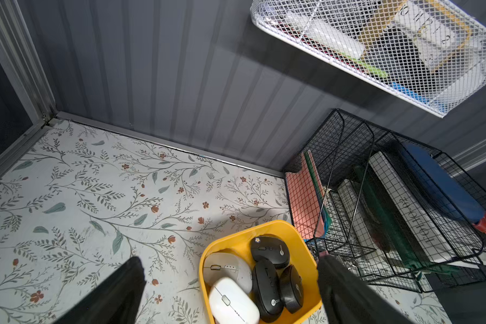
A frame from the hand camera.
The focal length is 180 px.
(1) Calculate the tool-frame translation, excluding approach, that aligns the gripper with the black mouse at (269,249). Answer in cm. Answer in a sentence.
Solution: In the end effector's frame, pointing the fingers straight at the black mouse at (269,249) calls for a shift of 9.2 cm to the right and 25.7 cm down.
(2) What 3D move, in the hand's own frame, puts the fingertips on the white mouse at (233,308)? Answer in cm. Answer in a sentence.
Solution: The TCP reaches the white mouse at (233,308) after a tool-frame translation of 0.8 cm to the right, 24.7 cm down and 10.1 cm forward.
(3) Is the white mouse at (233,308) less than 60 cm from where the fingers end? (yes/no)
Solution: Yes.
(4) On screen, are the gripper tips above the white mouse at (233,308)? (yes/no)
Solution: Yes.
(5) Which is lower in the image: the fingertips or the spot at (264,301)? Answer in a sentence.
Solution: In the image, the spot at (264,301) appears lower than the fingertips.
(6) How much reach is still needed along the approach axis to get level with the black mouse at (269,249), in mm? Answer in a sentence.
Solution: The axial distance from the jaws to the black mouse at (269,249) is 217 mm.
